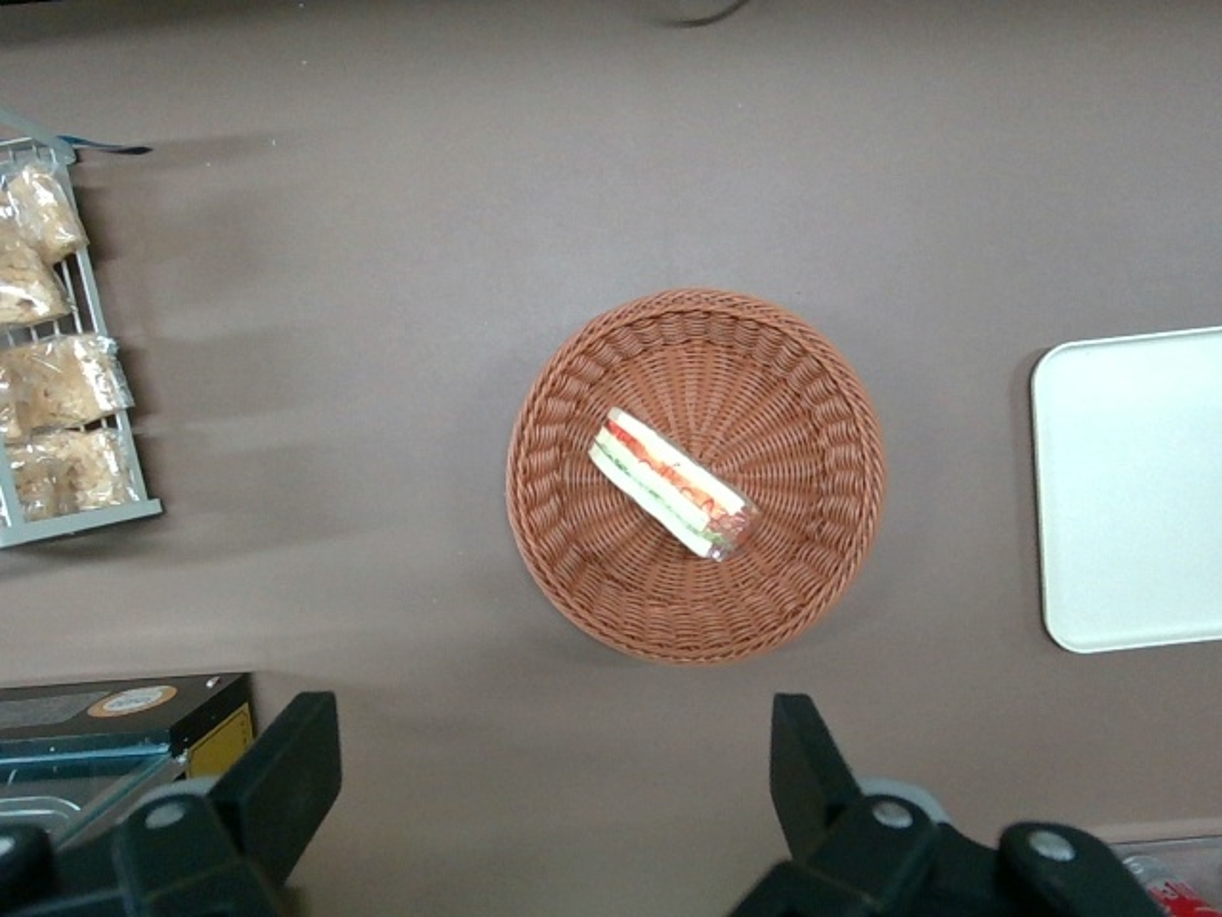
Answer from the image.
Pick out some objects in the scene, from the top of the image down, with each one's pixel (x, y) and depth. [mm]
- bagged bread: [44, 214]; 573 mm
- gray plastic crate: [77, 276]; 612 mm
- bagged bread: [69, 381]; 594 mm
- brown wicker basket: [743, 384]; 609 mm
- white rectangular tray: [1129, 430]; 621 mm
- bagged bread: [94, 469]; 605 mm
- wrapped sandwich: [707, 514]; 512 mm
- black box: [75, 759]; 522 mm

